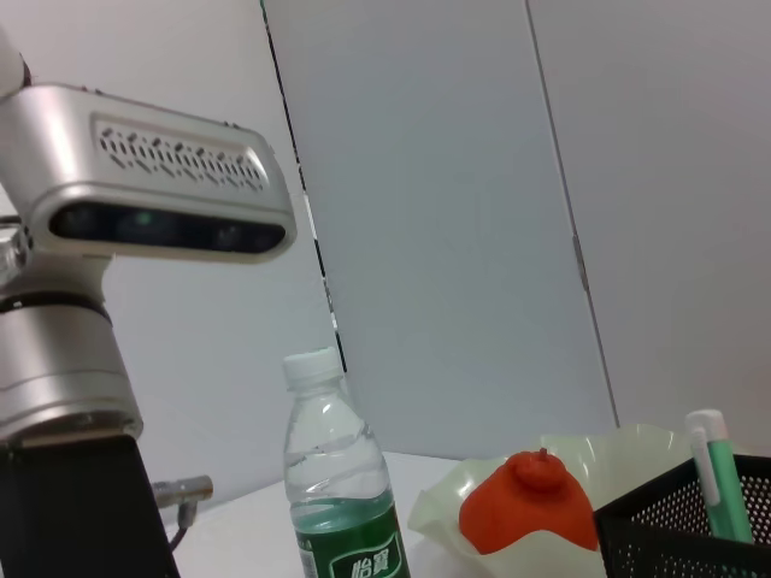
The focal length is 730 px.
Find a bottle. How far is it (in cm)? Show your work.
Position in the image: (343, 507)
Opposite edges: (285, 480), (383, 459)
Size in pixels = √((383 - 285)² + (480 - 459)²) = 100 px
Real size ≈ 5.7 cm
Distance = focal length · real size / size in pixels = 730 · 5.7 / 100 = 41.6 cm
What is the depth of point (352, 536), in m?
0.401
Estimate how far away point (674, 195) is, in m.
0.550
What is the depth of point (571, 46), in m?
0.597
